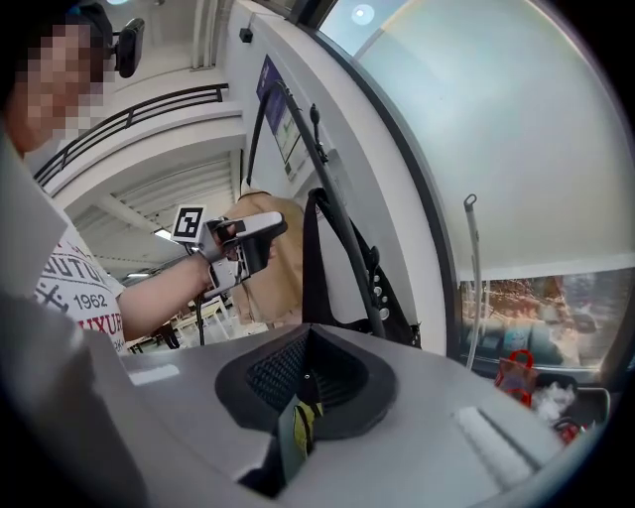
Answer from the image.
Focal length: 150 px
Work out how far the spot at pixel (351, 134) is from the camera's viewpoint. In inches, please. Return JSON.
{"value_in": 15.0}

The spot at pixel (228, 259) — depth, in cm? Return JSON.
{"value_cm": 24.5}

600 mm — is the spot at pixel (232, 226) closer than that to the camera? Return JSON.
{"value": true}

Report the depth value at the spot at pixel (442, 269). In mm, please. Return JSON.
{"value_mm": 517}

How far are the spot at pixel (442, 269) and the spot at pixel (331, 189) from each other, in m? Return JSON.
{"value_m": 0.593}

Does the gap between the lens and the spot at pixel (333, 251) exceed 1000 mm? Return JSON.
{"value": false}

